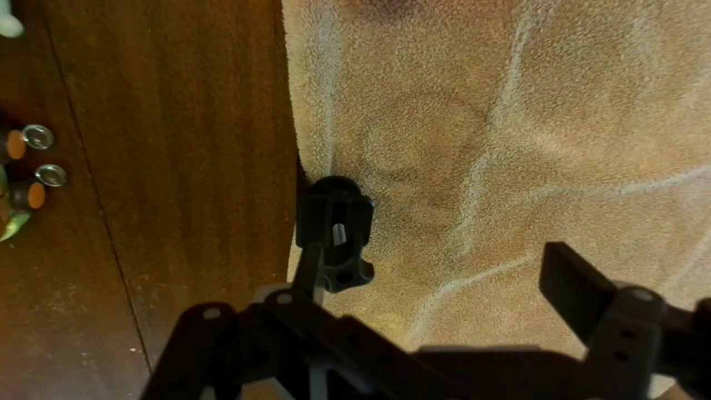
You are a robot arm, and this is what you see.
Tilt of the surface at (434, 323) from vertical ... 89 deg
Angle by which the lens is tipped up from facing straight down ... 36 deg
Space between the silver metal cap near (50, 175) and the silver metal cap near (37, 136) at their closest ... 1.4 cm
